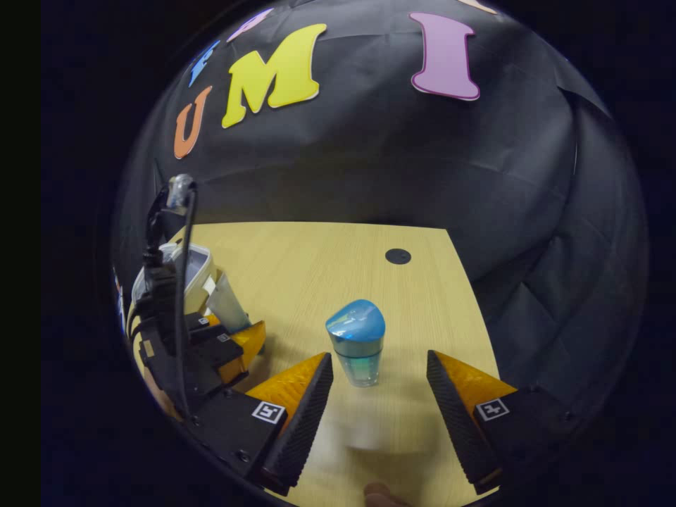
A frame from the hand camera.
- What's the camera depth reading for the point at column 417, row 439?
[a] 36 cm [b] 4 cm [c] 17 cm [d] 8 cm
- c
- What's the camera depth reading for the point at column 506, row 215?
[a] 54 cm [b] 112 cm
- a
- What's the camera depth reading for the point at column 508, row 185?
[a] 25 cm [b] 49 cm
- b
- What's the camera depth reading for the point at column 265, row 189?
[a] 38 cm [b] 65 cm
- b
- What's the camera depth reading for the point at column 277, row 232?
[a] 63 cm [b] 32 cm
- a
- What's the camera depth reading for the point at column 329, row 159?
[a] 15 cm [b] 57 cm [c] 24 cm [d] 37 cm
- b
